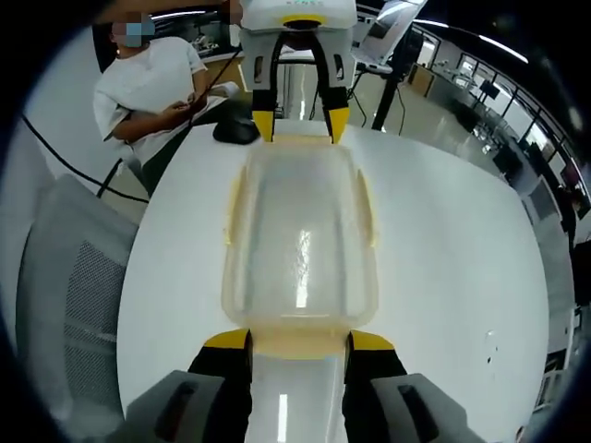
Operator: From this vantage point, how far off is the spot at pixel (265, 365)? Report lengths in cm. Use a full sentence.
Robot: The spot at pixel (265, 365) appears at a camera distance of 16.7 cm.
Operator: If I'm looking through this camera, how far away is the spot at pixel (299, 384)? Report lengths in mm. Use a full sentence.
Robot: From the viewpoint of this photo, the spot at pixel (299, 384) is 159 mm away.
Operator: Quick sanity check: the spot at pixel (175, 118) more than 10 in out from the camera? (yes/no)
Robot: Yes.
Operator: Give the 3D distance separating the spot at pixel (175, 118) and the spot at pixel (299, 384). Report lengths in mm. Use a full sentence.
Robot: The distance of the spot at pixel (175, 118) from the spot at pixel (299, 384) is about 780 mm.
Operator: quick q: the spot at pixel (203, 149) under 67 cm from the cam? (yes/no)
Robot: Yes.
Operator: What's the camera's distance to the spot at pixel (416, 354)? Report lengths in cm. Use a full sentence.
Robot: The range from the camera to the spot at pixel (416, 354) is 17.1 cm.
